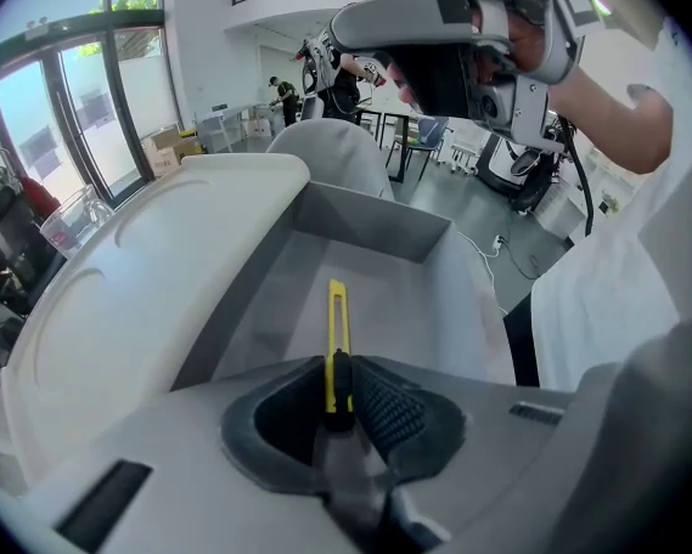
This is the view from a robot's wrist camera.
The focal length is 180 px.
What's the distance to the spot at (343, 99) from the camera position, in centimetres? The spot at (343, 99) sits about 99.3 centimetres away.
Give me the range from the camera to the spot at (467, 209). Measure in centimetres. Maybe 178.2 centimetres.
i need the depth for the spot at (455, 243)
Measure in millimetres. 130 millimetres, roughly.
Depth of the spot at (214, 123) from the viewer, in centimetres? 190.2 centimetres, roughly.
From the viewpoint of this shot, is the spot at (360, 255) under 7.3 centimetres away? no
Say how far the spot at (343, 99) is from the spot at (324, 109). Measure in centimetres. Somewhere around 16.7 centimetres.
